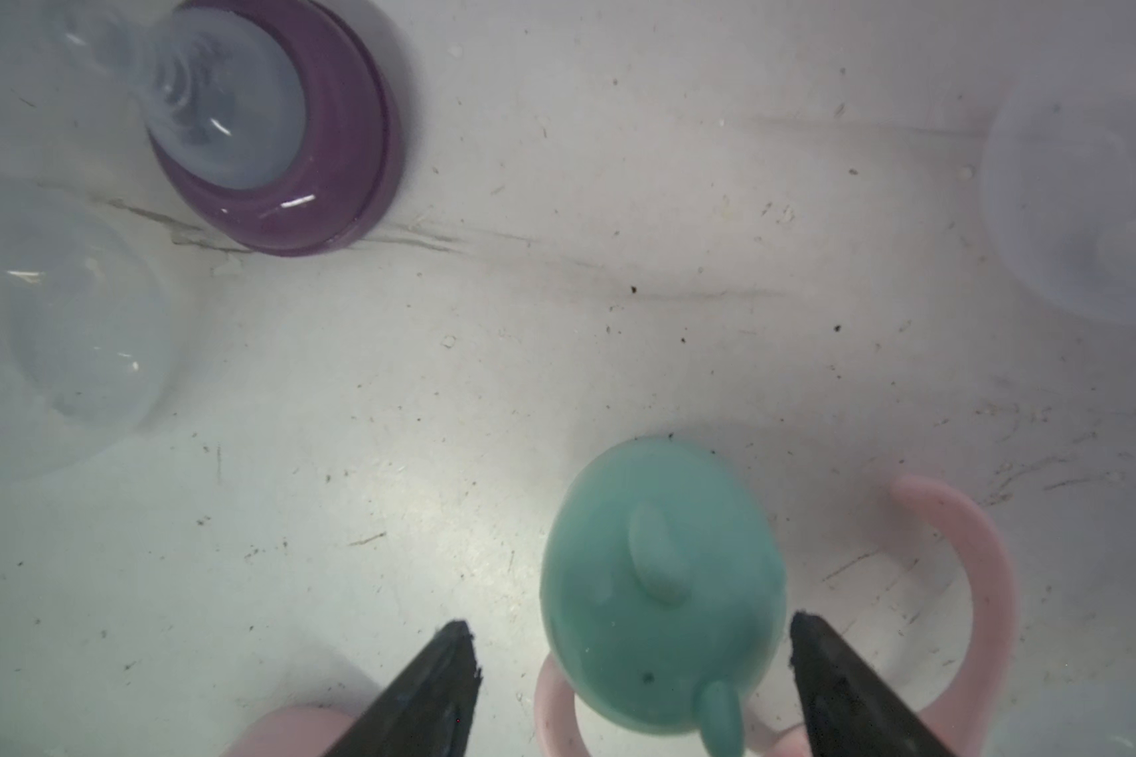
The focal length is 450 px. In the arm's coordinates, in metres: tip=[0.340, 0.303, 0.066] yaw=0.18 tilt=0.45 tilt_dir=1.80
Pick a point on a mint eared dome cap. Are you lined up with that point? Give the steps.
Mint eared dome cap: pixel (662, 586)
Spot straight below the gripper: (632, 644)
Gap right in the image: about 0.006 m
Gap up in the image: about 0.013 m
Image right, in the arm's axes = (cos(yaw), sin(yaw)) = (cos(0.18), sin(0.18)) = (0.984, 0.179)
Image up, in the arm's axes = (-sin(yaw), cos(yaw)) = (-0.179, 0.984)
Move = gap right * image right + gap up * image up = 0.006 * (0.984, 0.179) + 0.013 * (-0.179, 0.984) = (0.004, 0.014) m
Target = tip + move = (0.340, 0.303) + (0.004, 0.014) = (0.344, 0.317) m
Length of the move = sqrt(0.004^2 + 0.014^2) = 0.015 m
Lined up (within 0.02 m)? 0.015 < 0.02, so yes
